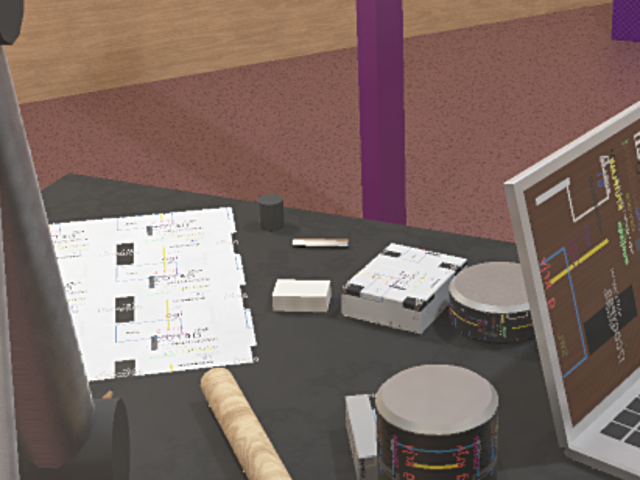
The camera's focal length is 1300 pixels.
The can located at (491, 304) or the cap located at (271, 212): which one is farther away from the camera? the cap
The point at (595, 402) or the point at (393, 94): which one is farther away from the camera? the point at (393, 94)
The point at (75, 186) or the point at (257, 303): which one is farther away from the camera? the point at (75, 186)
